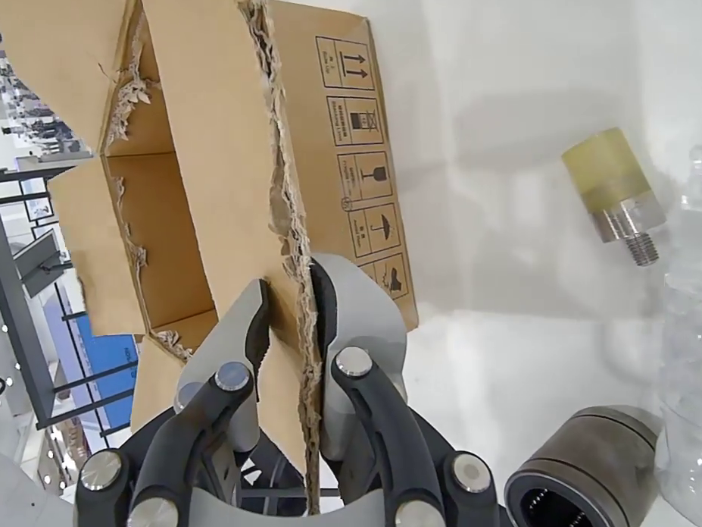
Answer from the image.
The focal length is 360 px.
Along the viewing direction, how far away is the dark metal sleeve at (578,487)? Tell me briefly.

Approximately 145mm.

Quick one: is the metal stud at (610,191) under 60mm wide? Return a boolean.

True

